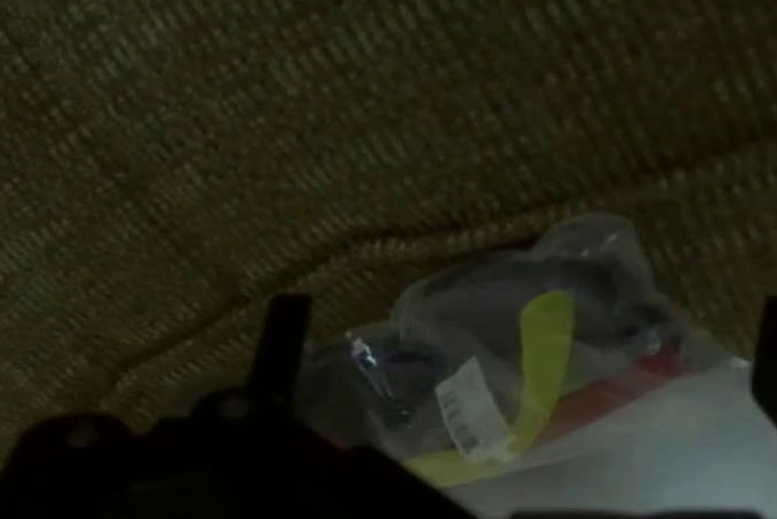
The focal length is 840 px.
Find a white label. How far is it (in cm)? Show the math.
Pixel: (476, 426)
Endpoints: (453, 374), (492, 461)
Size in the image = sqrt((492 - 453)^2 + (461 - 374)^2) = 95 px
Physical size: about 2.5 cm
Distance from the camera = focal length * physical size / size in the image = 840 * 2.5 / 95 = 22.1 cm
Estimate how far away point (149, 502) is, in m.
0.110
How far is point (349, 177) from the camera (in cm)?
19.3
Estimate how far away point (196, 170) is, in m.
0.199
